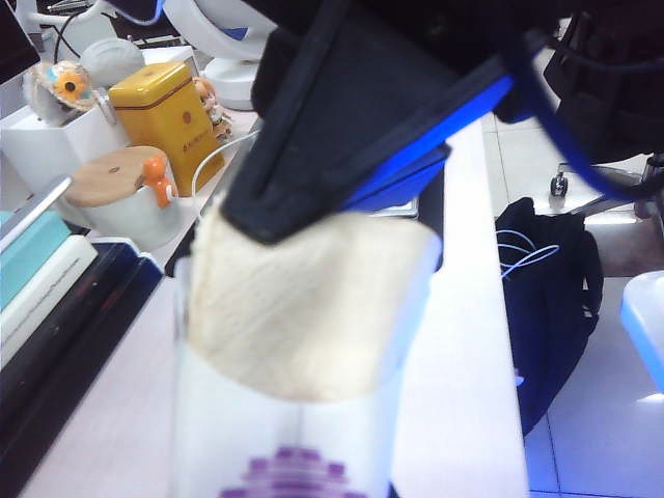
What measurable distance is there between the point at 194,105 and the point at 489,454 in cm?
46.9

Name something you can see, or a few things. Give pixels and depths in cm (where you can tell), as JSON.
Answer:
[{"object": "packet", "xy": [289, 441]}, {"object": "cream tissue", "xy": [311, 311], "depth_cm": 8.1}, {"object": "yellow tin", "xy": [170, 109], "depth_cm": 51.7}]

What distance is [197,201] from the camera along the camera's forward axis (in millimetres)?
541

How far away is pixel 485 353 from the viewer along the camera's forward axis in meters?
0.328

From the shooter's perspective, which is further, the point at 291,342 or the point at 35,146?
the point at 35,146

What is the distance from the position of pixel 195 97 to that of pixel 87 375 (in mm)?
328

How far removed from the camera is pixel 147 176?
43.9cm

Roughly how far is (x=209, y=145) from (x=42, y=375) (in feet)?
1.065

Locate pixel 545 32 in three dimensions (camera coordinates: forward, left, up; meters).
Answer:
(0.106, -0.046, 0.049)

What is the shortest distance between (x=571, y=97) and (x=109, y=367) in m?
0.990

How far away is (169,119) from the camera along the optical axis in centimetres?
51.8

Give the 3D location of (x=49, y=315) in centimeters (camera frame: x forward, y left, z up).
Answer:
(36.6, 22.6, -5.1)

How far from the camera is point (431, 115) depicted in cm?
9.7

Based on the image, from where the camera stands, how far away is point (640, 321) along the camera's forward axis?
0.328 m

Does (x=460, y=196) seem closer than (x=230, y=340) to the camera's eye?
No

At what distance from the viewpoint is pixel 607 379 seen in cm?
103.0

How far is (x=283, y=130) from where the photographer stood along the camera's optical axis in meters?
0.086

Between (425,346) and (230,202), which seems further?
(425,346)
